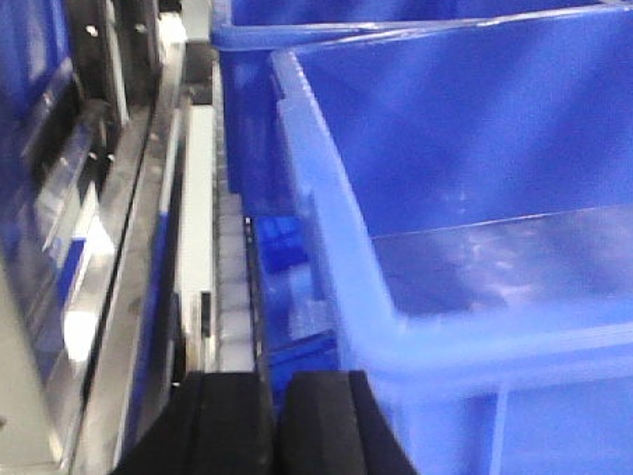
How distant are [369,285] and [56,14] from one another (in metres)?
0.743

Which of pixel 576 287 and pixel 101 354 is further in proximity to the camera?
pixel 576 287

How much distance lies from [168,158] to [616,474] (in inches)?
21.41

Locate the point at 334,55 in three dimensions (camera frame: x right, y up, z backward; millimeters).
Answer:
(13, 132, -499)

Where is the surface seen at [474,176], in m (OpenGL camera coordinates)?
(0.126, 0.049, -0.564)

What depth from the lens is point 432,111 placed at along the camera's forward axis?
0.530m

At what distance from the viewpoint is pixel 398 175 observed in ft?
1.818

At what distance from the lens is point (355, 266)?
238 millimetres

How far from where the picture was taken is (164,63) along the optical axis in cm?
91.8

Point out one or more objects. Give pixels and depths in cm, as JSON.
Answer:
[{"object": "roller track", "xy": [232, 291], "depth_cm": 53.6}, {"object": "blue bin", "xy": [505, 164], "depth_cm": 56.3}]

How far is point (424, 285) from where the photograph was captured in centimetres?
52.3

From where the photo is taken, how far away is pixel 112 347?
43.9cm

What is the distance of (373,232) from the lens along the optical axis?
57.5cm

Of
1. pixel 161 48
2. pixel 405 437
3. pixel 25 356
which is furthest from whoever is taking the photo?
pixel 161 48

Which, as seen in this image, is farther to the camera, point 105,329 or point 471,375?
point 105,329

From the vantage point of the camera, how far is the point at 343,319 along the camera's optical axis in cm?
21.7

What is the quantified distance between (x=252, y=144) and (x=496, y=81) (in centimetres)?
19.9

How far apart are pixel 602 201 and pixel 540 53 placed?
146 mm
